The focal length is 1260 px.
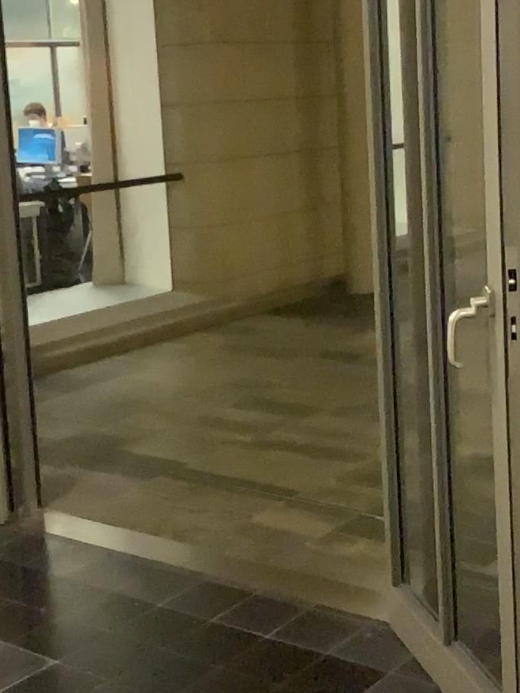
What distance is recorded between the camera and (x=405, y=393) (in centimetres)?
333

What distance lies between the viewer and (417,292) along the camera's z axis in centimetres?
325

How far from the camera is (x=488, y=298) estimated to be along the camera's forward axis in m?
2.56

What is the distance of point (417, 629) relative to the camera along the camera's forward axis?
3.35 metres

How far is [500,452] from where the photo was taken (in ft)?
8.61

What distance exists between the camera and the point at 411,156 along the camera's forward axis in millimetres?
3157

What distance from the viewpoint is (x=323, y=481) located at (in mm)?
4699

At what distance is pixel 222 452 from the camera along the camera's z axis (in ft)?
16.6

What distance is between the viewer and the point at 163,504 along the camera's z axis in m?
4.55
